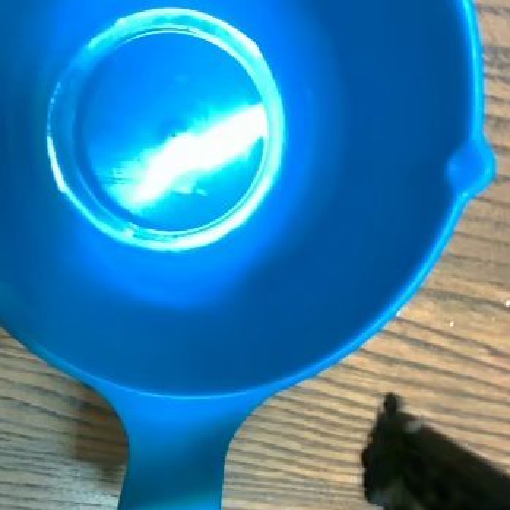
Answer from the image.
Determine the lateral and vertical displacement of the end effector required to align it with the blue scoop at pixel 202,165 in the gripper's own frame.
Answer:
0.4 centimeters right, then 4.4 centimeters up
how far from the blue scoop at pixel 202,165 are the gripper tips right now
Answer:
5.9 centimeters
